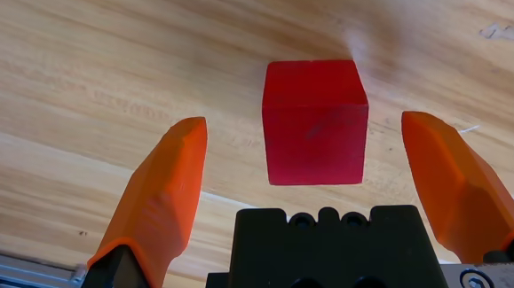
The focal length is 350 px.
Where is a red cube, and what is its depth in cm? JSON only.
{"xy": [314, 122], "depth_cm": 13.1}
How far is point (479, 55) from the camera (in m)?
0.16
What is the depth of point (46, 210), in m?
0.22
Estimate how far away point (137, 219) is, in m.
0.09
